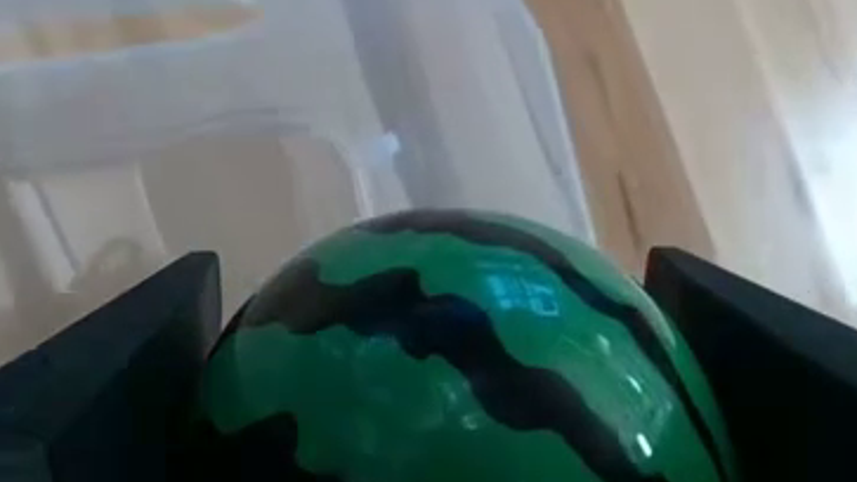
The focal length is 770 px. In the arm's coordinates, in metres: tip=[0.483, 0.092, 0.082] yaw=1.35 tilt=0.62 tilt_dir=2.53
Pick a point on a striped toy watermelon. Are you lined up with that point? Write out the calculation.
Striped toy watermelon: at (461, 376)
Spot straight below the gripper: (442, 286)
Error right in the picture ~ -0.013 m, ignoring height (the point only appears right of the landing spot because of the viewpoint)
Error up in the picture ~ -0.010 m
Picture right, in the arm's axes = (cos(yaw), sin(yaw)) = (cos(1.35), sin(1.35)) = (0.219, 0.976)
Picture up, in the arm's axes = (-sin(yaw), cos(yaw)) = (-0.976, 0.219)
Move = error right * picture right + error up * picture up = -0.013 * (0.219, 0.976) + (-0.010) * (-0.976, 0.219) = (0.007, -0.015) m
Target = tip + move = (0.483, 0.092) + (0.007, -0.015) = (0.490, 0.077) m
Distance to move = sqrt(0.007**2 + (-0.015)**2) = 0.017 m
Lined up (within 0.02 m)? 0.017 < 0.02, so yes
